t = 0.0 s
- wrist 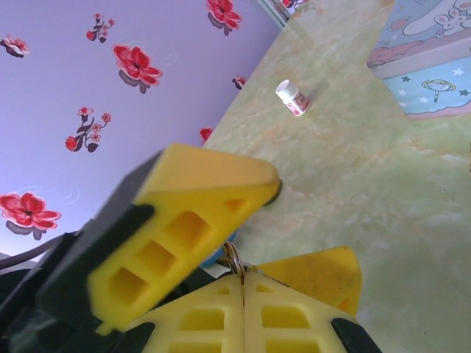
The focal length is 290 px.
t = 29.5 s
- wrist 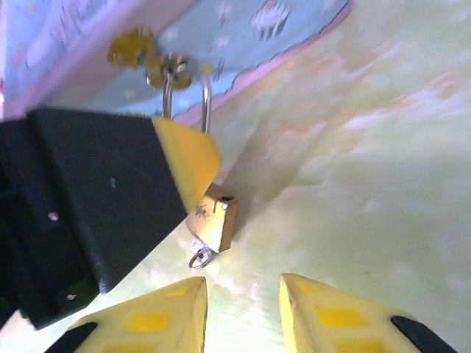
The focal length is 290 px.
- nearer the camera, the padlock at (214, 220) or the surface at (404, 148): the surface at (404, 148)
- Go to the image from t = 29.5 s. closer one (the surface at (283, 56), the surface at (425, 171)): the surface at (425, 171)
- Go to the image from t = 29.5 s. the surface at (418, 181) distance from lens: 0.11 metres
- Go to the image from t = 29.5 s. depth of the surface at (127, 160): 0.09 metres
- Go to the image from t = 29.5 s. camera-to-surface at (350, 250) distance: 0.12 metres
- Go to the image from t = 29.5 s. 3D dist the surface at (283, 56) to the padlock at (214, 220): 0.09 metres
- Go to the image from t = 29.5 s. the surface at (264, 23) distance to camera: 0.13 metres
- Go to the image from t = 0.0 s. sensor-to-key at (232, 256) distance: 0.10 metres
